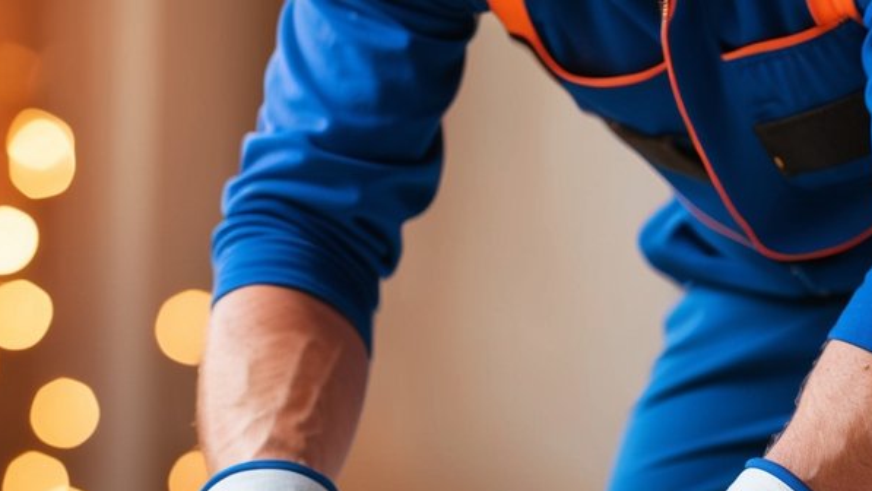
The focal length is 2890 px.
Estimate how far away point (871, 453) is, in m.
1.643
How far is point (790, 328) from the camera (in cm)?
212.8
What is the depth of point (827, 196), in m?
1.934
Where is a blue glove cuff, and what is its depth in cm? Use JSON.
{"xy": [268, 465], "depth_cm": 183.8}
